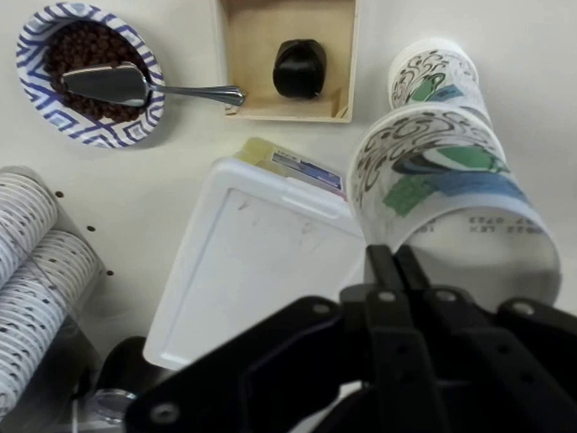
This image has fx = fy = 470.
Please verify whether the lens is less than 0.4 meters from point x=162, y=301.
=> No.
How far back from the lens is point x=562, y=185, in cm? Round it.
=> Somewhere near 57 centimeters.
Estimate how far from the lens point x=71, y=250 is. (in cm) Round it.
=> It's roughly 65 centimeters from the lens.
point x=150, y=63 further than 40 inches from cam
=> No.
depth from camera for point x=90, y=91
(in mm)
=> I'd say 515 millimeters.
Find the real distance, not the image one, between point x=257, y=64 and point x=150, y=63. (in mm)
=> Roughly 110 millimeters.
